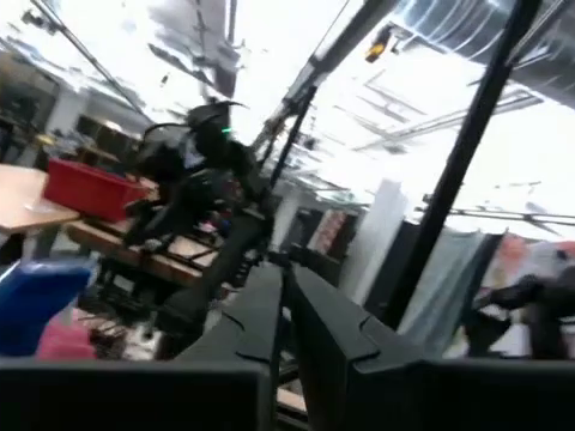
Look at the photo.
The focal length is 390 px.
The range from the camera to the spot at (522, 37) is 0.8 m.
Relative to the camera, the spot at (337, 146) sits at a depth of 5.6 m.
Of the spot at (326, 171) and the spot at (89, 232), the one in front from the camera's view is the spot at (89, 232).
